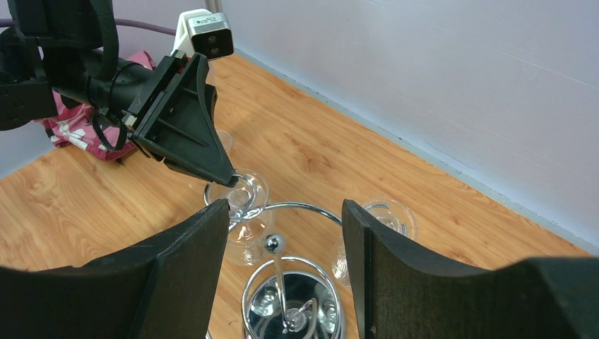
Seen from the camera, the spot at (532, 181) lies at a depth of 53.3 centimeters.
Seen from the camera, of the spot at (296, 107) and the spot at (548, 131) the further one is the spot at (296, 107).
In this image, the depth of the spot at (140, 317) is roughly 6.5 centimeters.
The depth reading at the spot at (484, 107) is 50.7 centimeters.
